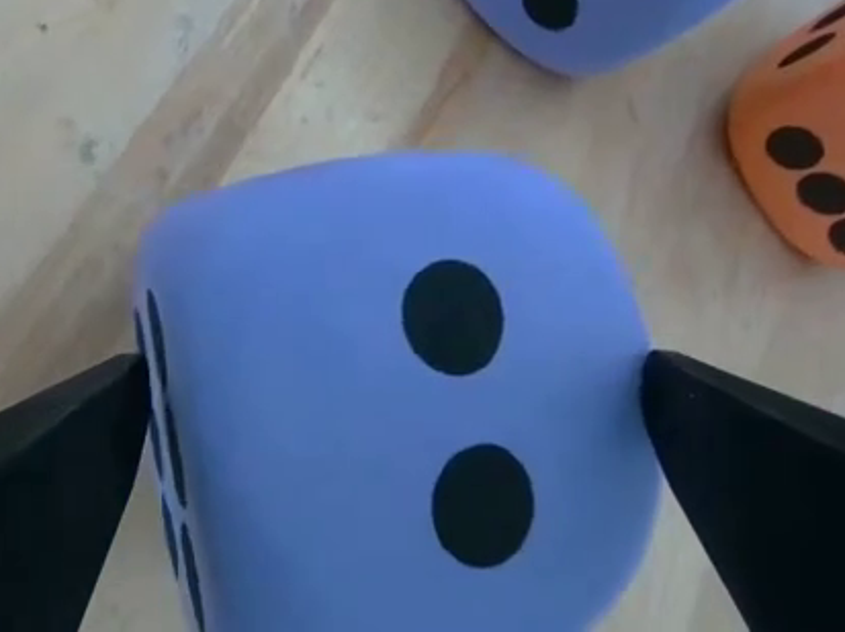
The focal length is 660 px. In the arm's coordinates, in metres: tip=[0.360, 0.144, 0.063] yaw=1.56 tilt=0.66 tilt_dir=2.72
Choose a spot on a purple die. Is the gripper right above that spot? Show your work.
Purple die: pixel (395, 342)
Spot straight below the gripper: (394, 380)
Error right in the picture ~ -0.004 m
Error up in the picture ~ 0.005 m
Picture right, in the arm's axes = (cos(yaw), sin(yaw)) = (cos(1.56), sin(1.56)) = (0.011, 1.000)
Picture up, in the arm's axes = (-sin(yaw), cos(yaw)) = (-1.000, 0.011)
Move = error right * picture right + error up * picture up = -0.004 * (0.011, 1.000) + 0.005 * (-1.000, 0.011) = (-0.005, -0.004) m
Target = tip + move = (0.360, 0.144) + (-0.005, -0.004) = (0.355, 0.140) m
Length of the move = sqrt((-0.005)**2 + (-0.004)**2) = 0.006 m
Lined up (within 0.02 m)? 0.006 < 0.02, so yes
